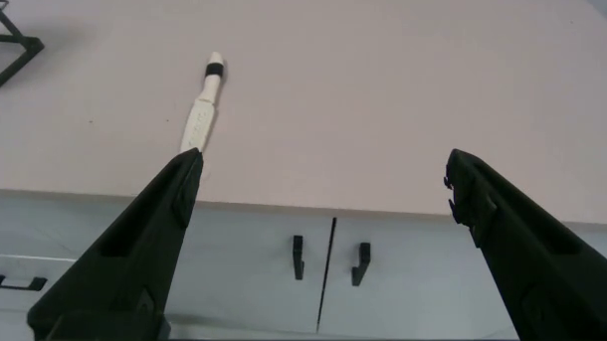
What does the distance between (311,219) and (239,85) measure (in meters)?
0.20

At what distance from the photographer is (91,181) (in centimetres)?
32.9

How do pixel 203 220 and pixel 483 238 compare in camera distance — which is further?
pixel 203 220

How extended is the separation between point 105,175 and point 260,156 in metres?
0.16

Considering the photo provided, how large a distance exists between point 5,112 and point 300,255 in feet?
1.31

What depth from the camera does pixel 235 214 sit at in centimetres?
33.4

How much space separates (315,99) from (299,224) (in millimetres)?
154

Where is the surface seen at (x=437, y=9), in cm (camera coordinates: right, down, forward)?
(22.7, -27.3, 53.9)

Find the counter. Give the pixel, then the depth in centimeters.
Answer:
(406, 87), 41.2 centimeters

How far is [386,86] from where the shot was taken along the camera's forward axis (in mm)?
414

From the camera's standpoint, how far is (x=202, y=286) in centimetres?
56.2

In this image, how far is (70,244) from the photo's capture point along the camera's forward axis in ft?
1.42

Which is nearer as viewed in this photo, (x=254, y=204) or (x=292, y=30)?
(x=254, y=204)

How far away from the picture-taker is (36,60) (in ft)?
1.51

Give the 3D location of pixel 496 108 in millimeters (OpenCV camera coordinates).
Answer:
(233, -75, 387)

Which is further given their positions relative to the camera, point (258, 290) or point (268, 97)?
point (258, 290)

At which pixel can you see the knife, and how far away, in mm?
(203,105), 382 mm

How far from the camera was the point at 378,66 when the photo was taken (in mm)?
440

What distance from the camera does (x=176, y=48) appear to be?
0.47 meters
